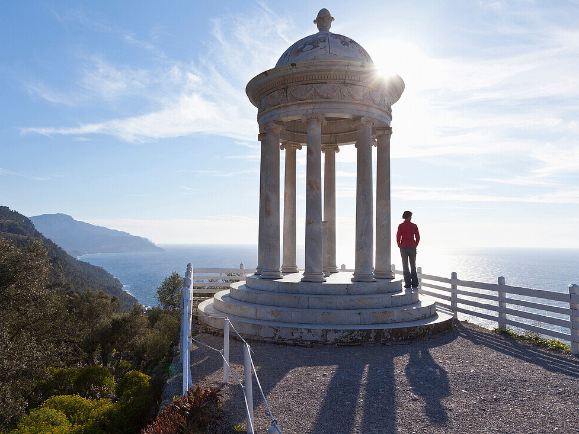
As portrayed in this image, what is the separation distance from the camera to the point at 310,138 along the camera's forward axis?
13.8 meters

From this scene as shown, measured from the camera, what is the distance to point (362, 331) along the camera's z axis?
34.6ft

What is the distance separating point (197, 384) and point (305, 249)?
7.15m

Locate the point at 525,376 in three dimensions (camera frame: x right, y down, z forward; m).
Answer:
(5.09, 3.45, 8.02)

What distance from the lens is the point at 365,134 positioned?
14.0 metres

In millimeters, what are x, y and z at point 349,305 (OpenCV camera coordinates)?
(1969, 2882, 11926)

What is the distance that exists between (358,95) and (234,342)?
975cm

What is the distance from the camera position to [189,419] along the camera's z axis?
519 cm

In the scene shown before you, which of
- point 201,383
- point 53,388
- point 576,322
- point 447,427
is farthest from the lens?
point 53,388

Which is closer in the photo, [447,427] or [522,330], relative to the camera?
[447,427]

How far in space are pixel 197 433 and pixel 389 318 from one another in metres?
7.97

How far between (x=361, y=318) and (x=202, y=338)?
16.4 feet

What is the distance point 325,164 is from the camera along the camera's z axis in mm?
18830

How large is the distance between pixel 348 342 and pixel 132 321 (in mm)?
32931

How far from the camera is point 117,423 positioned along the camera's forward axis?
28.0ft

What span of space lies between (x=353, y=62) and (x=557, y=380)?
10869 millimetres

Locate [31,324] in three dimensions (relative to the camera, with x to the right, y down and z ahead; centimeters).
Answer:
(-1487, 618, 2037)

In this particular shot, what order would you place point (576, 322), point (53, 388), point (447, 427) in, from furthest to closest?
point (53, 388), point (576, 322), point (447, 427)

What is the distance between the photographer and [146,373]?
12558 millimetres

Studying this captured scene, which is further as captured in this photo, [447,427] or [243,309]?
[243,309]

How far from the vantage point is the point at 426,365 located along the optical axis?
8547 mm

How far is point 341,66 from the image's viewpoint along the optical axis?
13108 mm

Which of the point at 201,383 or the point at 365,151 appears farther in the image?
the point at 365,151
